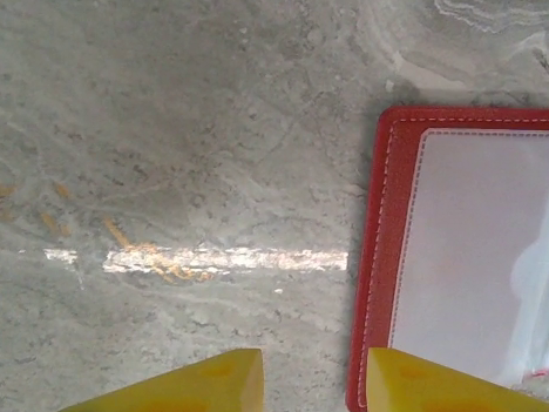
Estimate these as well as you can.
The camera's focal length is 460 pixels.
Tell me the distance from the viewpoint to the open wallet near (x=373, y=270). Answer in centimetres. 14.3 cm
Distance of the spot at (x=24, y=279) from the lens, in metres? 0.125 m
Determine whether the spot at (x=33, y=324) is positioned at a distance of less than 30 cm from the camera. yes
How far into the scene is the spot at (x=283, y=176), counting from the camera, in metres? 0.127 m
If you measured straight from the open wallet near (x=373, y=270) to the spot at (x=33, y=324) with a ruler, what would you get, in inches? 3.9 in
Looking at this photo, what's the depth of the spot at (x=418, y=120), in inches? 4.9 in
